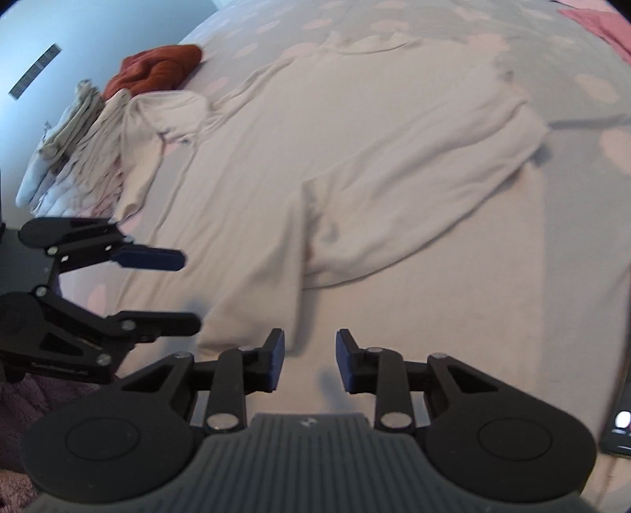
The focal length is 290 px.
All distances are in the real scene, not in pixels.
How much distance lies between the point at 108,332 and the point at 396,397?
0.145m

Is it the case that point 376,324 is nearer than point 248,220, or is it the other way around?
point 376,324

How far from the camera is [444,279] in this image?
0.655 ft

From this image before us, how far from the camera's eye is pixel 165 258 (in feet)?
0.676

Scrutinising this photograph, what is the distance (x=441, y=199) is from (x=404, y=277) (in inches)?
2.99

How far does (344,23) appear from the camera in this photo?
451mm

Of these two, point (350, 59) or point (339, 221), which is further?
point (350, 59)

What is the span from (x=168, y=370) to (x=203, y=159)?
372 millimetres

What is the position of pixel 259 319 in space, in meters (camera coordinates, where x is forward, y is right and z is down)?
(0.220, -0.038, 0.041)

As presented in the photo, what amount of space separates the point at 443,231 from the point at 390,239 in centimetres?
4.3

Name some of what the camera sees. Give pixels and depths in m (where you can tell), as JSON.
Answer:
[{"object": "dark phone", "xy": [619, 425]}, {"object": "rust garment", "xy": [157, 66], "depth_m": 0.509}, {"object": "white long-sleeved shirt", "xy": [375, 157], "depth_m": 0.271}]

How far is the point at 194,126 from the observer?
0.411 m

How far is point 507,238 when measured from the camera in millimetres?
191

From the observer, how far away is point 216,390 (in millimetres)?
69

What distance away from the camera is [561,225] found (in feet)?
0.577

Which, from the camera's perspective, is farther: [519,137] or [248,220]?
[248,220]

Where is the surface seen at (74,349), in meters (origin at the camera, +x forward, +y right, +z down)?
(0.112, -0.121, 0.043)

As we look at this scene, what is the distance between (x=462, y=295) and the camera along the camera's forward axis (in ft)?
0.621
